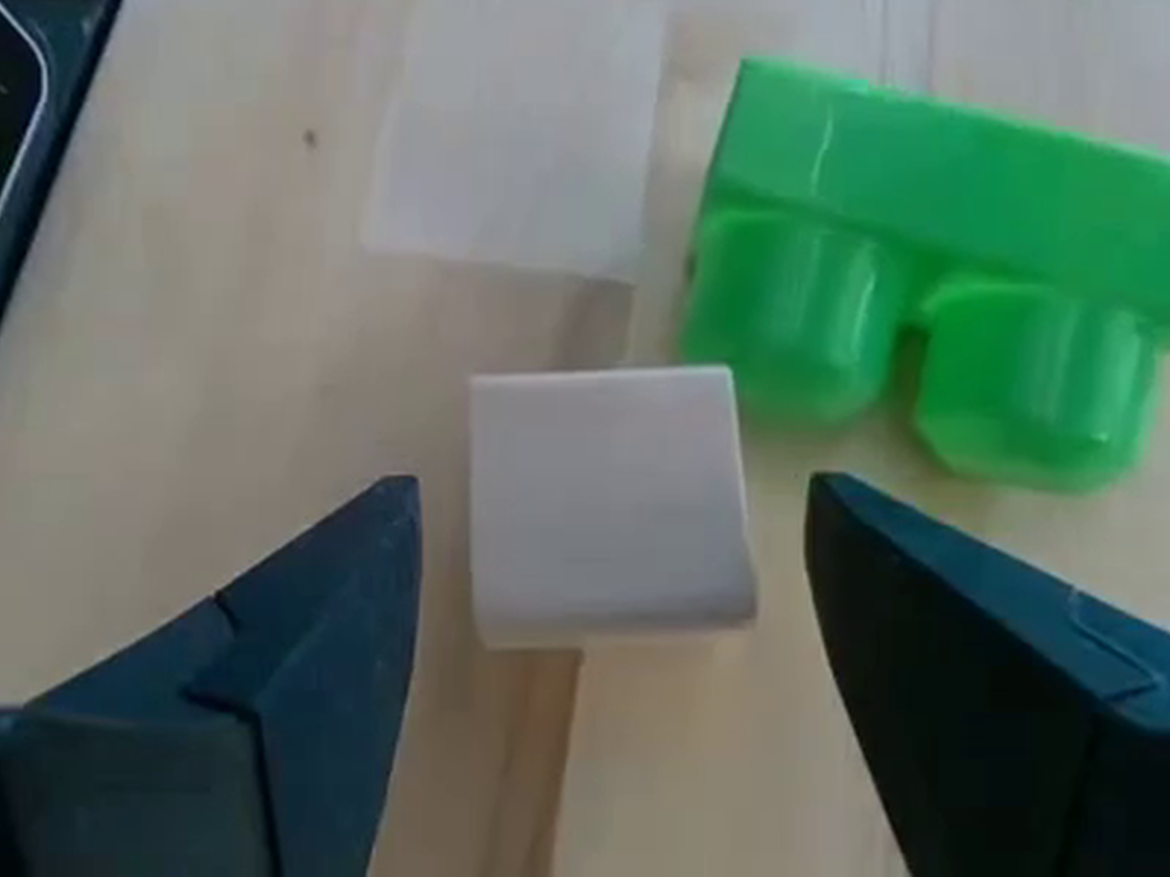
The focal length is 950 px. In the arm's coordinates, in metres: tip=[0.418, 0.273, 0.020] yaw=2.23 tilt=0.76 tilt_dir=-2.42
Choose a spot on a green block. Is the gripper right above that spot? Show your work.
Green block: pixel (904, 212)
Spot straight below the gripper: (625, 515)
Gap right in the picture ~ 0.035 m
Gap up in the picture ~ 0.036 m
Picture right, in the arm's axes = (cos(yaw), sin(yaw)) = (cos(2.23), sin(2.23)) = (-0.612, 0.790)
Picture up, in the arm's axes = (-sin(yaw), cos(yaw)) = (-0.790, -0.612)
Move = gap right * picture right + gap up * picture up = 0.035 * (-0.612, 0.790) + 0.036 * (-0.790, -0.612) = (-0.050, 0.006) m
Target = tip + move = (0.418, 0.273) + (-0.050, 0.006) = (0.368, 0.279) m
Length of the move = sqrt((-0.050)**2 + 0.006**2) = 0.050 m
Lined up (within 0.02 m)? 0.050 >= 0.02, so no
